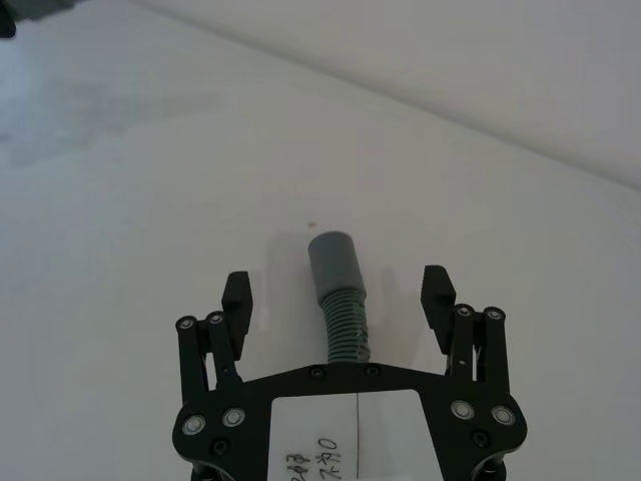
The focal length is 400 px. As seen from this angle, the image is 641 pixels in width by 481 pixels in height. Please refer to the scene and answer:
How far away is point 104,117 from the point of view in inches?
13.17

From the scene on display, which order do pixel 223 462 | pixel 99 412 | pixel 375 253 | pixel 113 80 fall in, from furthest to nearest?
pixel 113 80
pixel 375 253
pixel 99 412
pixel 223 462

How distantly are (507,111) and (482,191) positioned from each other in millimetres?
76

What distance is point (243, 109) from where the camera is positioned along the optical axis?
0.35 metres

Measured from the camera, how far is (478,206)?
0.29 meters

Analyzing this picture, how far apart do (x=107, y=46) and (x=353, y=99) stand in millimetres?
260

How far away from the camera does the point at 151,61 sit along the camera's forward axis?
0.39m

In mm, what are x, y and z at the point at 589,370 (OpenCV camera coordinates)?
(152, 74, 222)

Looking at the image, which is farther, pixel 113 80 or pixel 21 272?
pixel 113 80

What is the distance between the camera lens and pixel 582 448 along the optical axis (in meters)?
0.20

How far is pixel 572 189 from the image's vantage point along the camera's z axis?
0.996ft

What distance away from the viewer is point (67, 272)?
248mm

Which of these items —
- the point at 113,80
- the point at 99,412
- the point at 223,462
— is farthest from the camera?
the point at 113,80

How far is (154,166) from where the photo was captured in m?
0.30

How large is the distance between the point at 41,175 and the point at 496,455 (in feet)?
1.11

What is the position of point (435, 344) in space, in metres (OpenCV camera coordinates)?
(0.066, 0.061, 0.229)

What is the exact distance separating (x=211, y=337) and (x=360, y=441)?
7.1 cm

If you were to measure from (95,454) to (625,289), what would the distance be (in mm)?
323

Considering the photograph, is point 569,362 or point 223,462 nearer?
point 223,462

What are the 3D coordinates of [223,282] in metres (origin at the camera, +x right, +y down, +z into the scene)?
(-0.062, 0.026, 0.248)

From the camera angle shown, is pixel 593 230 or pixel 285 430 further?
pixel 593 230

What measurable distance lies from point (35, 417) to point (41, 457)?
21mm

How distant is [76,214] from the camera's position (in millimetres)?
274
